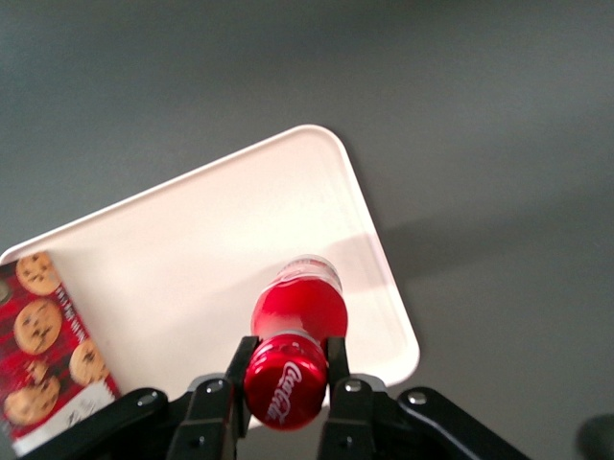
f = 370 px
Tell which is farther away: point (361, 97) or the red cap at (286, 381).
Looks like point (361, 97).
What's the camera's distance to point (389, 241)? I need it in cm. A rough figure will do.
It's roughly 34 cm from the lens.
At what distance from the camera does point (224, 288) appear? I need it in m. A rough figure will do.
I'd say 0.36 m.
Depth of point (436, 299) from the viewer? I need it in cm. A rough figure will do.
Depth: 35 cm.
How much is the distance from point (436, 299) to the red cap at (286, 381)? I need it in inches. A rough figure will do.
11 in
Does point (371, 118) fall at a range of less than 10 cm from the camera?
no
